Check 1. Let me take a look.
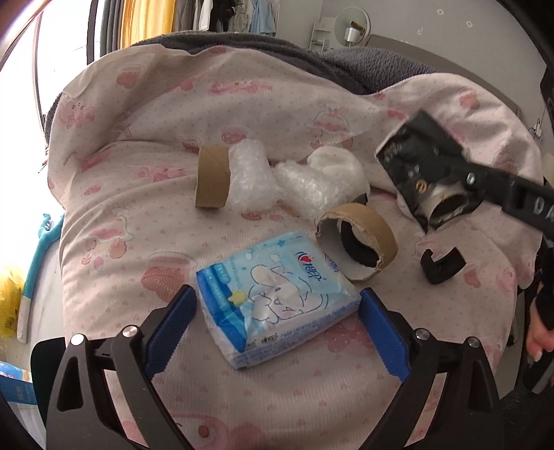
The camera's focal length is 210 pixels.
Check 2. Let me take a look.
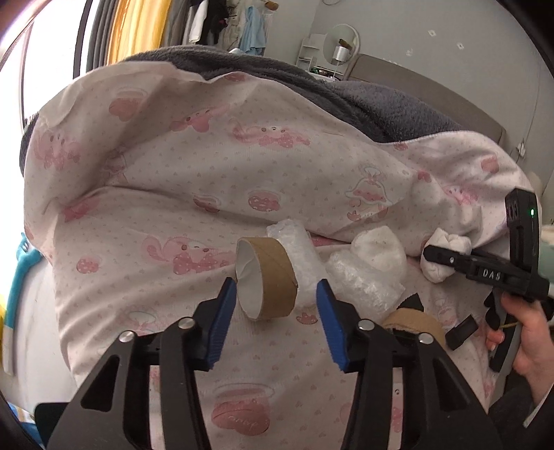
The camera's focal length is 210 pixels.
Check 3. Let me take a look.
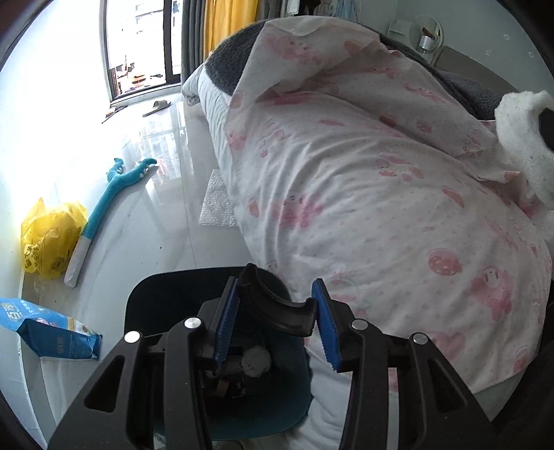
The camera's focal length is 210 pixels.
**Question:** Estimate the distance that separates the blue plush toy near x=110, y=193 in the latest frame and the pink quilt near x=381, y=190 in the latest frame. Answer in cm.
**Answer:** 90.0 cm.

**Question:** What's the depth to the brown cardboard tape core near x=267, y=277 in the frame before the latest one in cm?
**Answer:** 11.1 cm.

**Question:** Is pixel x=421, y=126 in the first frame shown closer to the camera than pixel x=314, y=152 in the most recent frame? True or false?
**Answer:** True.

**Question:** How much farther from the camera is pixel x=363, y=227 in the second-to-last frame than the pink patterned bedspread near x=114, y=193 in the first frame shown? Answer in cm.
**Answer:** 5.5 cm.

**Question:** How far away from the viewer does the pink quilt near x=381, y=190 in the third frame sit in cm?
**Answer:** 15.8 cm.

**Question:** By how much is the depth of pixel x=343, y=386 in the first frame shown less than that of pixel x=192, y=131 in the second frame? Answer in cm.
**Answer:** 10.0 cm.

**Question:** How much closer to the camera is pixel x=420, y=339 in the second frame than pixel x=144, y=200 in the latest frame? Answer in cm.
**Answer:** 63.0 cm.

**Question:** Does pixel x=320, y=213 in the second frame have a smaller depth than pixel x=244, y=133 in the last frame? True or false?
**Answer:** True.

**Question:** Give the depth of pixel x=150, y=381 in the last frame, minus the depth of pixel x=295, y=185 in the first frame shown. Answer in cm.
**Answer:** -10.2 cm.

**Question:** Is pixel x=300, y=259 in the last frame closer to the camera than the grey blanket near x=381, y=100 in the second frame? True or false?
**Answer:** True.

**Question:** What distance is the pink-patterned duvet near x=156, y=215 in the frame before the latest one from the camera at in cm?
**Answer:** 18.3 cm.

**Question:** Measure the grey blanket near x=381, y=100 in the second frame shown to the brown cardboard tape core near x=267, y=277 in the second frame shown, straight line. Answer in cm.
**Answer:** 32.6 cm.

